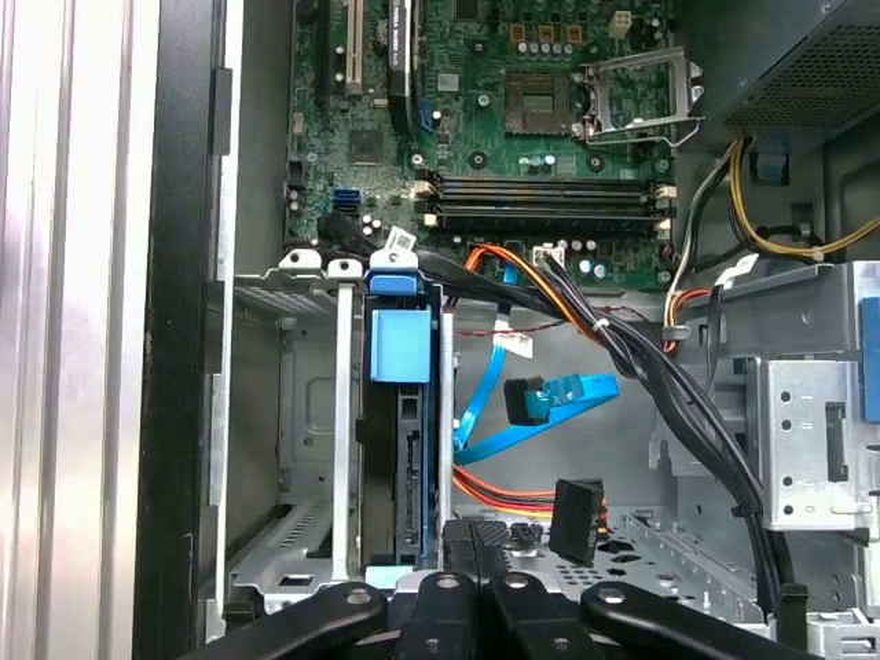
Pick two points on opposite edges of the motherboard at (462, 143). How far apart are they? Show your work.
Real size ≈ 24.1 cm
Endpoints: (290, 143), (669, 145)
Apparent size = √((669 - 290)² + (145 - 143)²) = 379 px
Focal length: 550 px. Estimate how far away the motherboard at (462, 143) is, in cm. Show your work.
Distance = focal length × real size / apparent size = 550 × 24.1 / 379 = 35.0 cm
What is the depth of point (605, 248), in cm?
33.6
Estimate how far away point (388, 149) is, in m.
0.34
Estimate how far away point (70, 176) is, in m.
0.36
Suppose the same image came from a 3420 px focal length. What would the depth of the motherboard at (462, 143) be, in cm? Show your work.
Distance = focal length × real size / apparent size = 3420 × 24.1 / 379 = 217.5 cm
